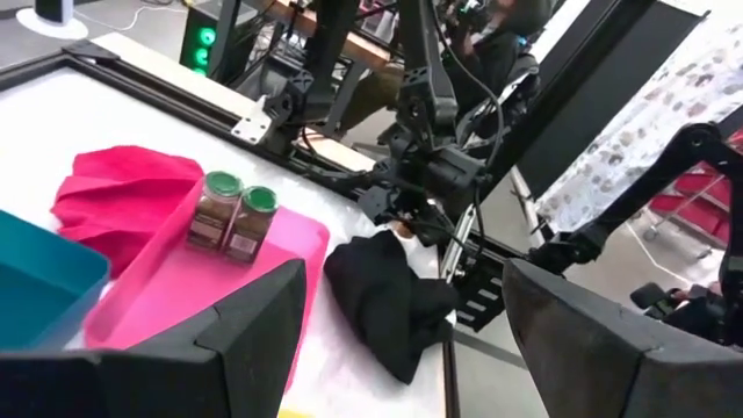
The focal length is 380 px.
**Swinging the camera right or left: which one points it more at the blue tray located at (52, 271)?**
left

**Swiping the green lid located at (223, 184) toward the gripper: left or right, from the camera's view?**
right

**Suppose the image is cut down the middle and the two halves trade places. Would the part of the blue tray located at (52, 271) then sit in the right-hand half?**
yes

